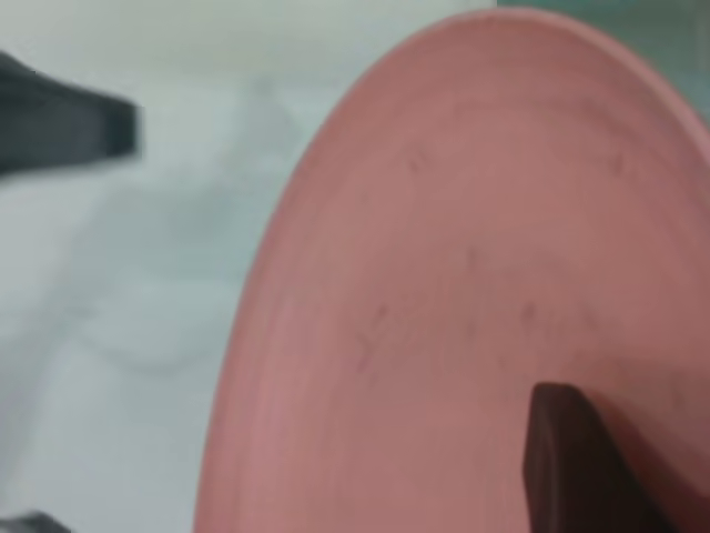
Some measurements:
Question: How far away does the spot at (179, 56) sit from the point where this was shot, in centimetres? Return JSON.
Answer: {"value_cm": 48.4}

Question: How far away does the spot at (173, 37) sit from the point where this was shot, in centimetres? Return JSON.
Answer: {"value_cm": 48.9}

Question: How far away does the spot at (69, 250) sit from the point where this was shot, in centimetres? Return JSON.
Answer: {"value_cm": 50.4}

